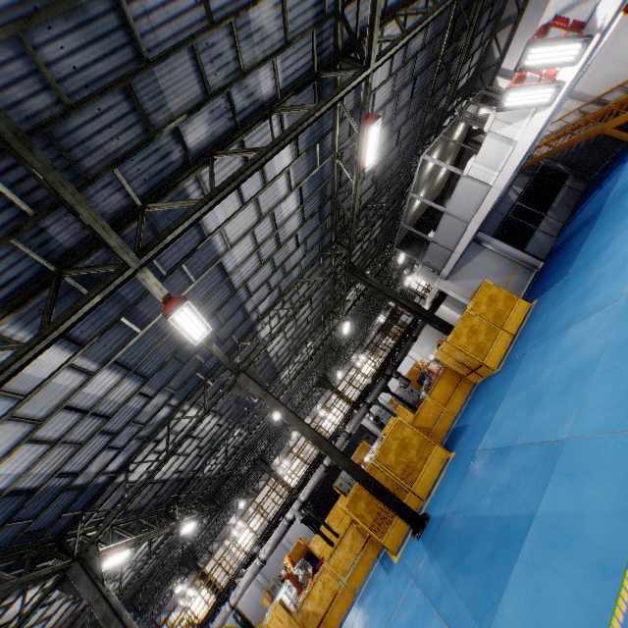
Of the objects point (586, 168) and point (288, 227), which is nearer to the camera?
point (288, 227)

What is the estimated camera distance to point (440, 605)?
6.51 metres

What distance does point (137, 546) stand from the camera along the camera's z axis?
16.5m

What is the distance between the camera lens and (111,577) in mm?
15883

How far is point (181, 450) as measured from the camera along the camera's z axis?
14648mm

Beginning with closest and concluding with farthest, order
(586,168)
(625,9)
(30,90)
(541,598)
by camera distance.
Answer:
1. (30,90)
2. (541,598)
3. (625,9)
4. (586,168)

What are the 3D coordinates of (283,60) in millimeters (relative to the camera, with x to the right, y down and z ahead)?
(-706, -5790, 7168)

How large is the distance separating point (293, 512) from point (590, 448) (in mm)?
13814

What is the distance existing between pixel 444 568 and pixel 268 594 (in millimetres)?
20760

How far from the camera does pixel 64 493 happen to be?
9391 mm

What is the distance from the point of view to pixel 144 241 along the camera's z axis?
270 inches

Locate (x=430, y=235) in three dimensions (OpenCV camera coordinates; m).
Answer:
(6.54, -4.44, 17.66)

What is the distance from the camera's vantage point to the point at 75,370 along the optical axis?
7238 millimetres

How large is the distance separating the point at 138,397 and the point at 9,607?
27.4ft

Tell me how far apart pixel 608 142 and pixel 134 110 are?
80.5 ft

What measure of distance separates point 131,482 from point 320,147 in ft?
47.2

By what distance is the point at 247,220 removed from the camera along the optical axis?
9.30m

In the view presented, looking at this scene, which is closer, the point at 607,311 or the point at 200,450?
the point at 607,311

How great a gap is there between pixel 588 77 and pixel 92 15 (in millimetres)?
23049

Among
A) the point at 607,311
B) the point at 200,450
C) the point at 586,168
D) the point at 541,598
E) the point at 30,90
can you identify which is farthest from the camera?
the point at 586,168

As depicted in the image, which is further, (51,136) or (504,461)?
(504,461)

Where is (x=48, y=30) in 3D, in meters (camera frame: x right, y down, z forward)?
(-3.38, -3.60, 4.00)

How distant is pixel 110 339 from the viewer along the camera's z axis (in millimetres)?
7570
